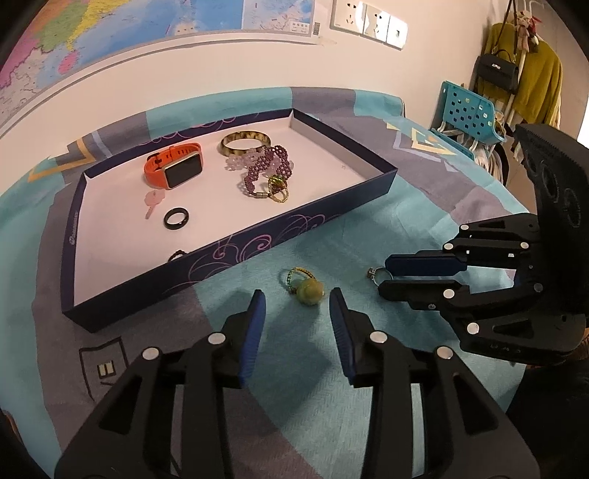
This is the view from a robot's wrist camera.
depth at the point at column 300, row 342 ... 121 mm.
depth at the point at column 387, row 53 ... 390 mm.
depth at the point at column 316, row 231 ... 178 mm.
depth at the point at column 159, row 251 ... 146 mm.
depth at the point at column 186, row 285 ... 130 mm.
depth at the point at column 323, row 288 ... 138 mm.
